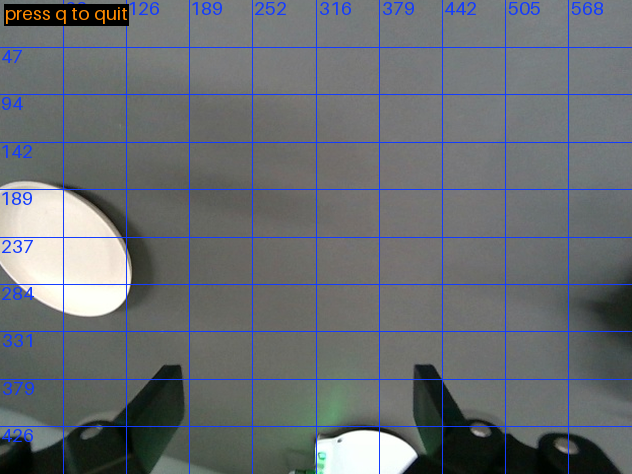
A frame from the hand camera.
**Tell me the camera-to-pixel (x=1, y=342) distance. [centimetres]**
65.6 centimetres

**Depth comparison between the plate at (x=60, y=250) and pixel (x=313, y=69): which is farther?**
the plate at (x=60, y=250)

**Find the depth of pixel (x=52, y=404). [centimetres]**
72.4 centimetres

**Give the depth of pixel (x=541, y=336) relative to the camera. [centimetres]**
47.0 centimetres

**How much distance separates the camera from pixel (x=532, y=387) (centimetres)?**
51.1 centimetres

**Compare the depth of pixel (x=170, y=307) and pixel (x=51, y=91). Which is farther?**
pixel (x=170, y=307)

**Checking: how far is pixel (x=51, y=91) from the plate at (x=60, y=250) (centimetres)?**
21.1 centimetres

